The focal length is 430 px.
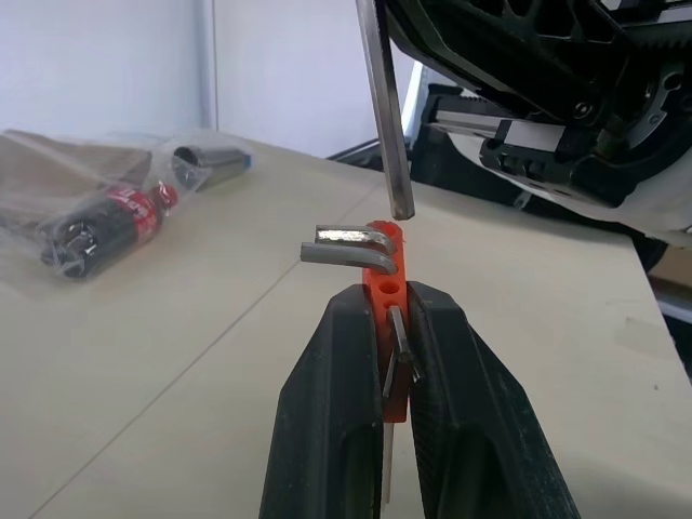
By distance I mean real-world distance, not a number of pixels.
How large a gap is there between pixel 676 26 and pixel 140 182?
48.1 centimetres

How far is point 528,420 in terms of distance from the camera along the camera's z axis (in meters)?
0.06

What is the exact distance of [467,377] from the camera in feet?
0.21

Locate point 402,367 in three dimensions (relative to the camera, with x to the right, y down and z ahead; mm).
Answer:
(10, 18, 75)

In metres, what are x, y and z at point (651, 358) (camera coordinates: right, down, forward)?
(0.296, 0.090, 0.410)

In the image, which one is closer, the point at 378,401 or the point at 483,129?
the point at 378,401

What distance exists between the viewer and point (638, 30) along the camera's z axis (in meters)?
0.10

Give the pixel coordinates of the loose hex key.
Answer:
[386, 120]

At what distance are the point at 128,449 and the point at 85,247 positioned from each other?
0.21 m

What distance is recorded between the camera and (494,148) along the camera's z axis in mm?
120

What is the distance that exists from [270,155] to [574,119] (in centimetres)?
72.0

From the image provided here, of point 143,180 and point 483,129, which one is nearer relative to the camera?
point 483,129

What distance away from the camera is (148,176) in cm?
48.7

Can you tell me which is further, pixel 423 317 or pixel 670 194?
pixel 670 194

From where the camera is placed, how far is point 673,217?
0.12 meters

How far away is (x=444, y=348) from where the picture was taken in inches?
2.72

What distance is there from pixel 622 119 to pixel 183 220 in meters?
0.49

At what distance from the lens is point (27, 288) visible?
37.9cm

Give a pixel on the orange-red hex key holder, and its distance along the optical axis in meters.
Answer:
(386,283), 0.088 meters
